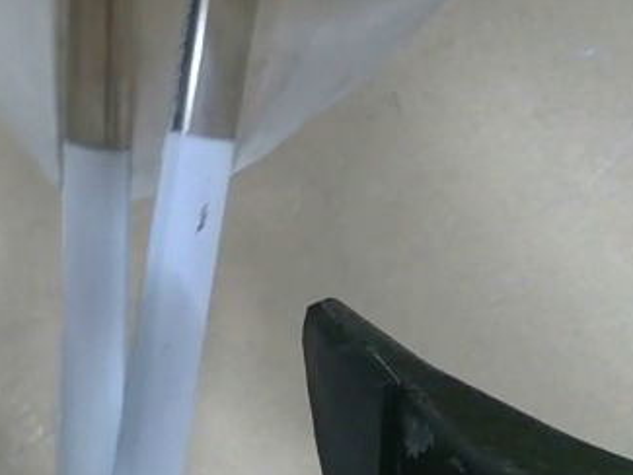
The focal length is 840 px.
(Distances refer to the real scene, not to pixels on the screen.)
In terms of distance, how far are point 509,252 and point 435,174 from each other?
34 millimetres

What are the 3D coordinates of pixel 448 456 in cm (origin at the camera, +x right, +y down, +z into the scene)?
(1.2, 2.1, 8.4)

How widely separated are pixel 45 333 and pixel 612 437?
0.185 metres

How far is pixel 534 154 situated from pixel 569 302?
0.159 ft

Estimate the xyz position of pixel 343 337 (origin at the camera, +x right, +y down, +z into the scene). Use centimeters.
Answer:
(0.3, 1.4, 12.4)

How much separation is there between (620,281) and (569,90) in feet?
0.205

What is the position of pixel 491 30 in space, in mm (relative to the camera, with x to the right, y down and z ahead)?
(53, -65, 277)

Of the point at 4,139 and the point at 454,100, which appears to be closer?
the point at 4,139

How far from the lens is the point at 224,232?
26.6cm

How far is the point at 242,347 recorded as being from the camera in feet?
0.885

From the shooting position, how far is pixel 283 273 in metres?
0.270

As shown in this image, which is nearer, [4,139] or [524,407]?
[4,139]

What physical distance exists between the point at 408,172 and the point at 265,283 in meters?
0.057

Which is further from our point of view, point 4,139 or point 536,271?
point 536,271

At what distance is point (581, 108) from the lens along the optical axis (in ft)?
0.930

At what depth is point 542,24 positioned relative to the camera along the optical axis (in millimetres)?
279

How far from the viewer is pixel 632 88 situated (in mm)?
286

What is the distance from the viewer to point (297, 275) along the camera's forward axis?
0.890ft

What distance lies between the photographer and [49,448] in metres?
0.261

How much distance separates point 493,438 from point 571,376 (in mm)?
209

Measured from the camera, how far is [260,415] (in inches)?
10.72
